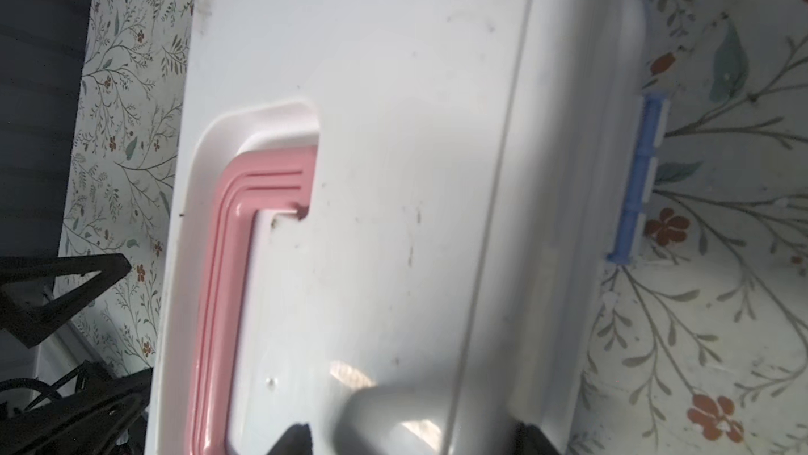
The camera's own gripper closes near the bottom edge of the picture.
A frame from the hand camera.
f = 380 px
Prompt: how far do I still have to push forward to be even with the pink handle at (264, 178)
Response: In the pointing direction, the distance still to close between the jaws and the pink handle at (264, 178) is 6.1 centimetres.

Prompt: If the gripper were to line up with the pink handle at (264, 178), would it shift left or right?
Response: For alignment with the pink handle at (264, 178), the direction of travel is left.

